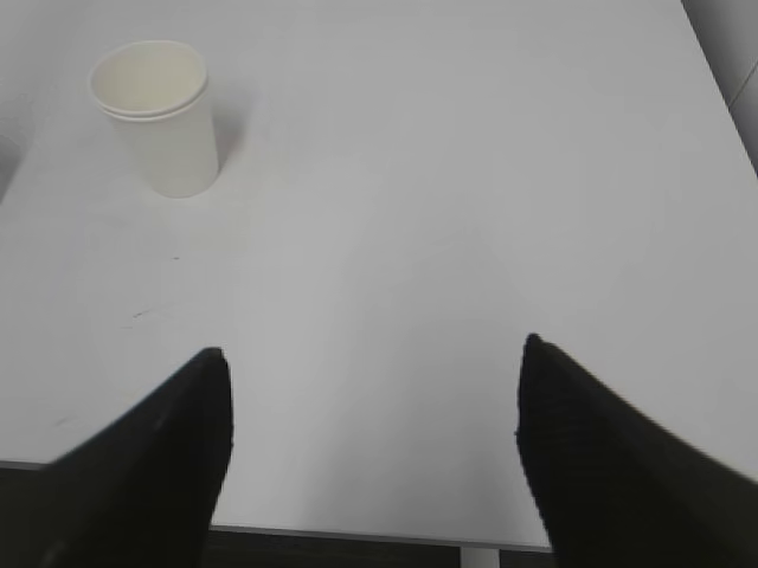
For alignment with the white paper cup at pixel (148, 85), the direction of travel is left.
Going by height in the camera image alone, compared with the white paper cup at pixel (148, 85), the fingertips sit lower.
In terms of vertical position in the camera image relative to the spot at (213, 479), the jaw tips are further up.
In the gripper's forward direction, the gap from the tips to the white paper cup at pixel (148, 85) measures 32 centimetres.
